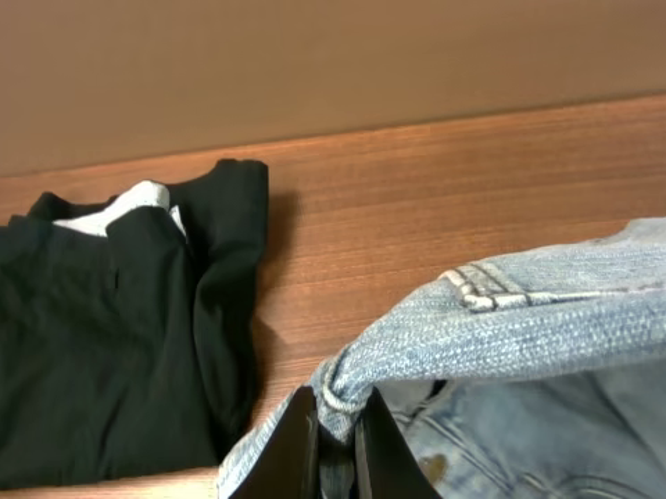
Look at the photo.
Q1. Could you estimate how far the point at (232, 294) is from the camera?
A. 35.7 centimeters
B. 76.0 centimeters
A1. A

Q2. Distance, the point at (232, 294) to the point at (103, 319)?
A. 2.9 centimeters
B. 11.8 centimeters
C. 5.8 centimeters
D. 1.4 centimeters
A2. B

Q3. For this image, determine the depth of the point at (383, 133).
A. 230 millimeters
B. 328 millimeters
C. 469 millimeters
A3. C

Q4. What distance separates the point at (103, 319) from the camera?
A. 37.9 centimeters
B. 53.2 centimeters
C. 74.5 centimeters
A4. A

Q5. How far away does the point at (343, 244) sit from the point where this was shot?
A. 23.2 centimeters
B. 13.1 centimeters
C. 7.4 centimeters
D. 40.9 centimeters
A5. D

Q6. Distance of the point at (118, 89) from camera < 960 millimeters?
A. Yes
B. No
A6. A

